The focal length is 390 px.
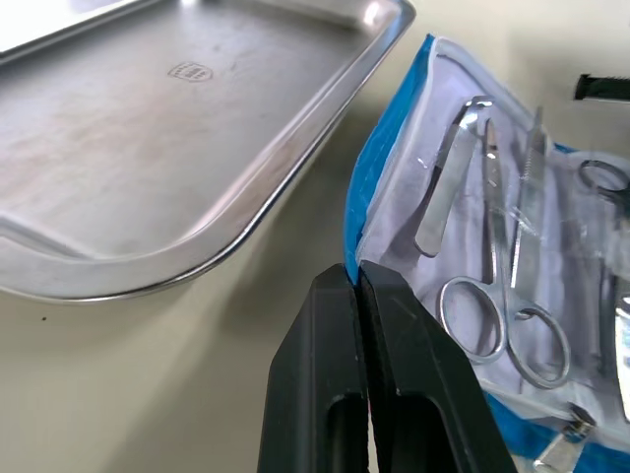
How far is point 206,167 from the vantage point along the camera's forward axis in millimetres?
164

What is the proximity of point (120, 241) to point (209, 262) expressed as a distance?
0.157 feet

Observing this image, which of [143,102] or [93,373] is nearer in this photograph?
[93,373]

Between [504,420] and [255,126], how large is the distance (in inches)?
6.13

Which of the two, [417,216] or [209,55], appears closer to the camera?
[417,216]

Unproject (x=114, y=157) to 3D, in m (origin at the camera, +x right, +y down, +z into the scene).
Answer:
(-0.086, -0.034, 0.164)

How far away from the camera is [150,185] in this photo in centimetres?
15.4

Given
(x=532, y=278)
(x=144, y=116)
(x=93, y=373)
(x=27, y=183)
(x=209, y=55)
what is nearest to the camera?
(x=93, y=373)

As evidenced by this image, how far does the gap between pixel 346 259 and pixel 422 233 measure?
0.107 ft

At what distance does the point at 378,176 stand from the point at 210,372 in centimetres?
7.3

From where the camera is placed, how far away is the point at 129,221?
0.460 feet

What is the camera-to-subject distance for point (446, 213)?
0.121 meters

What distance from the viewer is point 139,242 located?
0.438 feet

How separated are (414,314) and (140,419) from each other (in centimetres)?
7.3

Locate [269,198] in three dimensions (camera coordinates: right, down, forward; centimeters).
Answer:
(-1.5, -1.2, 12.3)

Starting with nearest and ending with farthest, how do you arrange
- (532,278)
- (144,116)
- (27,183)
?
(532,278) → (27,183) → (144,116)

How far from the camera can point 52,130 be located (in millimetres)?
173

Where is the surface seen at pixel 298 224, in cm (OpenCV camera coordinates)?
(-0.6, -0.5, 14.4)

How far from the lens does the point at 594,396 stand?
0.104 meters

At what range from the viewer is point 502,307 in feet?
0.365

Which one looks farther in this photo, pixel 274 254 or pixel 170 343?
pixel 274 254

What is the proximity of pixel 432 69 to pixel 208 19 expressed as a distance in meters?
0.201

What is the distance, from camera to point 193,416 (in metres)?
0.097
